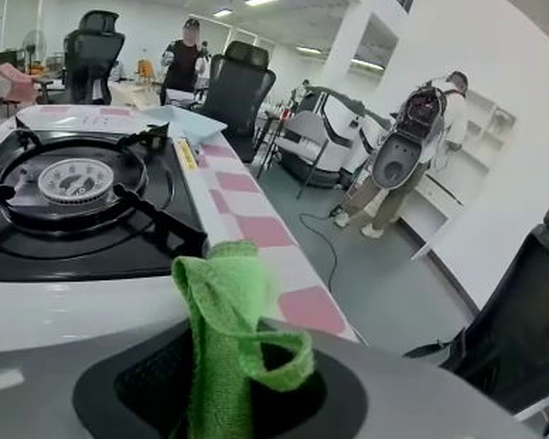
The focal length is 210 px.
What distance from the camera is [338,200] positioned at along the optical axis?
2606 millimetres

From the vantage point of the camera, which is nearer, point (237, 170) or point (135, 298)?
point (135, 298)

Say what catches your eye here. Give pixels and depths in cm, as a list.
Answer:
- stove [44,215]: 8.8 cm
- green cloth [224,343]: 6.7 cm

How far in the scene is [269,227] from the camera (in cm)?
34.8

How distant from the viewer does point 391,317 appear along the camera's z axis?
1472 millimetres

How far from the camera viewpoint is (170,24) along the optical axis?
415.4cm

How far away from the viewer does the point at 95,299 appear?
83mm

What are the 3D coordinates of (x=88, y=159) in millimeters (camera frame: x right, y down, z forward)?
(-177, -60, 152)

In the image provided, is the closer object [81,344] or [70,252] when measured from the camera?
[81,344]

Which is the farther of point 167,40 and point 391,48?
point 167,40

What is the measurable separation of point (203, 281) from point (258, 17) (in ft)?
21.244

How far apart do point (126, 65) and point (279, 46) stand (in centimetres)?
452.3

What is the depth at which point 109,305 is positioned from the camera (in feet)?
0.283

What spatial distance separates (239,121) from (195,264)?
170.1cm

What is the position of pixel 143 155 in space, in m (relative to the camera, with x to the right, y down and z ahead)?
(-0.136, -0.070, 0.192)

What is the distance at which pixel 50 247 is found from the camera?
0.279 feet

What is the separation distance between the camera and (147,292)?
102 mm

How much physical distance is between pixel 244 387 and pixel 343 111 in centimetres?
249.7
